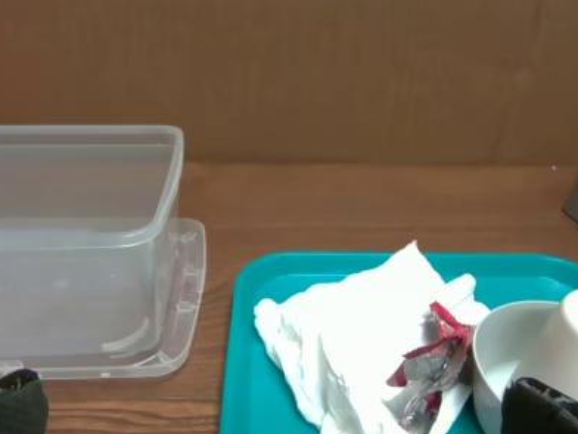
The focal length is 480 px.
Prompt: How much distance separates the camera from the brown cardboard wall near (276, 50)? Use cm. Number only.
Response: 54.9

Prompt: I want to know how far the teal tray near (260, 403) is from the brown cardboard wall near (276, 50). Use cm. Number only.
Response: 40.1

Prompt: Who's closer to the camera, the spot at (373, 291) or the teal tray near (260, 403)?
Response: teal tray near (260, 403)

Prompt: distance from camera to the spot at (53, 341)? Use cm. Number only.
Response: 29.4

